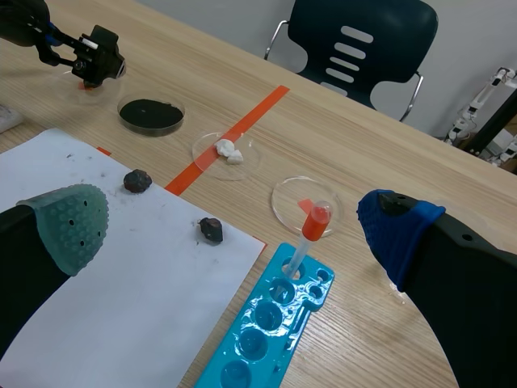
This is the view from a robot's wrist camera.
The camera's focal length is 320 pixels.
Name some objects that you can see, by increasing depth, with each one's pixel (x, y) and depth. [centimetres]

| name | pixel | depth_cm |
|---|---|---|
| blue test tube rack | [257, 351] | 24.6 |
| white paper sheet | [139, 314] | 26.8 |
| black rock | [211, 228] | 31.9 |
| black rock | [136, 181] | 34.0 |
| white chunk | [9, 118] | 36.6 |
| clear petri dish | [292, 198] | 39.3 |
| white chunk | [235, 158] | 40.7 |
| clear petri dish | [205, 156] | 40.9 |
| white chunk | [224, 148] | 41.0 |
| petri dish with black powder | [149, 114] | 43.9 |
| clear petri dish | [66, 86] | 44.4 |
| dark plastic chair | [352, 46] | 102.1 |

